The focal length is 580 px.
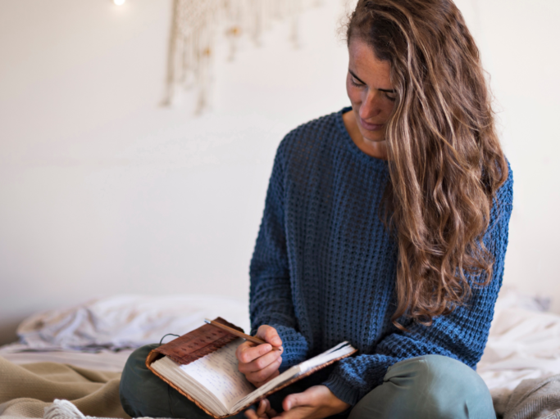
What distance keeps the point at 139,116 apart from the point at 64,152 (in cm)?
29

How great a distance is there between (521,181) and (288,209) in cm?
149

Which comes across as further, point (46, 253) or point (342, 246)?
point (46, 253)

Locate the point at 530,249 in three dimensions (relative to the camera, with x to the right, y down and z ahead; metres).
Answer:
(0.98, 0.16, 2.28)

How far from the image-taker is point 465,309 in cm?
101

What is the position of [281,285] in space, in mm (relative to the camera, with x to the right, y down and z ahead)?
(3, 154, 1185)

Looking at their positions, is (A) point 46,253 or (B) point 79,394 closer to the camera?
(B) point 79,394

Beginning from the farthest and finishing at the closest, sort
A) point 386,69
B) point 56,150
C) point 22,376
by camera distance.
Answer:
point 56,150 > point 22,376 > point 386,69

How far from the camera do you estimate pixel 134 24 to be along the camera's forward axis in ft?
6.91

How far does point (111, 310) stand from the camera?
184cm

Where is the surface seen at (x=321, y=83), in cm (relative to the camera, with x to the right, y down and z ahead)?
(16, -48, 220)

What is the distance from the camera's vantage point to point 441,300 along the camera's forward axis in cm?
100

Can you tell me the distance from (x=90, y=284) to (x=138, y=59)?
830 millimetres

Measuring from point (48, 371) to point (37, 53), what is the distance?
1.19 metres

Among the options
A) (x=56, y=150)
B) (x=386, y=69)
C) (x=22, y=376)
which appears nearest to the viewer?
(x=386, y=69)

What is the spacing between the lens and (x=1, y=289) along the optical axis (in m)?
2.10

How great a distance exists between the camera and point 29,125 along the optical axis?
2077 millimetres

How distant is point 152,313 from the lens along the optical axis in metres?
1.83

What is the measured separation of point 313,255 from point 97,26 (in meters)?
1.41

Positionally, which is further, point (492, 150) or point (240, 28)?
point (240, 28)

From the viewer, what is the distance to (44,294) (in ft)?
6.94

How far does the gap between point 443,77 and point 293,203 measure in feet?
1.23

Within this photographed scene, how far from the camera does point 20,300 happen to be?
2.11m
